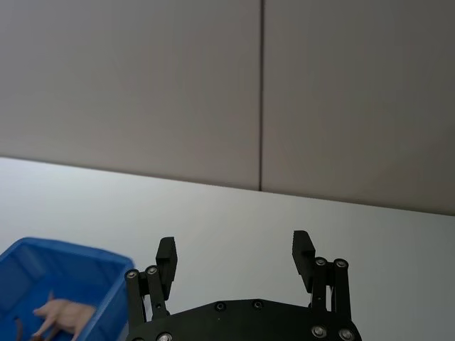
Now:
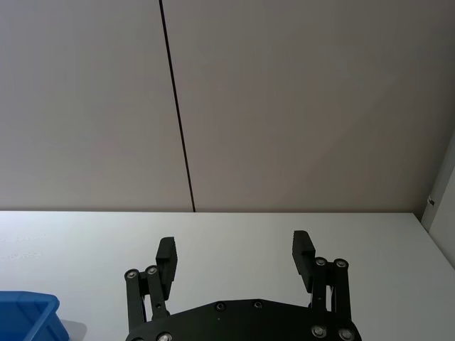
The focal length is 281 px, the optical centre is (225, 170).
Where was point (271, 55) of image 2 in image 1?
[383, 21]
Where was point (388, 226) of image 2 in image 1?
out of view
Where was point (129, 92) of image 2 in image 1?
[211, 58]
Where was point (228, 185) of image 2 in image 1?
[301, 167]
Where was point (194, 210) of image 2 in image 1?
[260, 189]
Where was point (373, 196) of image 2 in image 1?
out of view
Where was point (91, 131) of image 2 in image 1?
[166, 96]
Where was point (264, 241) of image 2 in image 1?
[337, 231]
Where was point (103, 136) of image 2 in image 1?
[177, 103]
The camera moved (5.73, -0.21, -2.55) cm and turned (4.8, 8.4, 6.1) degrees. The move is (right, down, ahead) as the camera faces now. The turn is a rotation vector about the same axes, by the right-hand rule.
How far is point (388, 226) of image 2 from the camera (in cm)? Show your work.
Match in image 1: out of view, so can't triangulate
Depth by eye ≈ 50.1 cm
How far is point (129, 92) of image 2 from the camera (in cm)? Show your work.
Match in image 1: (211, 58)
Lens distortion: small
Corrected for the turn = (211, 58) rotated by (-4.8, -8.4, -6.1) degrees = (160, 87)
Shift in x = 160 - 129 = 31 px
Pixels from centre = 160 - 225 = -65 px
Depth = (focal length * move right - pixels from centre * move ahead) / shift = (281 * 5.73 - (-65) * (-2.55)) / 31 = (1610.13 - 165.75) / 31 = 1444.38 / 31 = 46.6 cm
